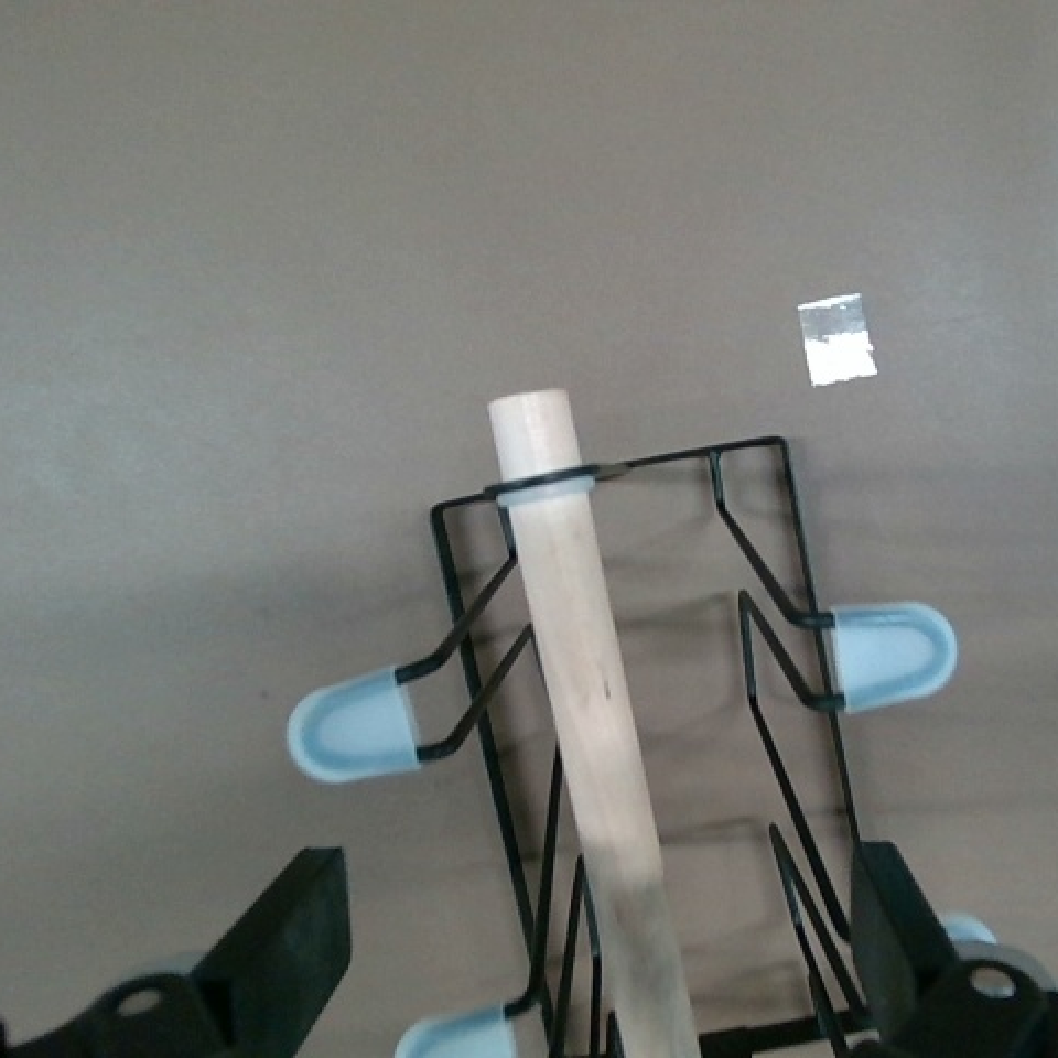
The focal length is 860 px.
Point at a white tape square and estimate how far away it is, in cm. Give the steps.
Pixel: (836, 340)
Opposite edges: (828, 297), (845, 381)
Size in the image = √((845 - 828)² + (381 - 297)²) = 86 px
Physical size ≈ 3.1 cm
Distance from the camera = focal length × physical size / size in the image = 860 × 3.1 / 86 = 31.0 cm
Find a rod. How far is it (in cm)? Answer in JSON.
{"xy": [596, 726], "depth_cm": 14.4}
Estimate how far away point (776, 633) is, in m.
0.32
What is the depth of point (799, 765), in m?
0.32
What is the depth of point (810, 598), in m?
0.32
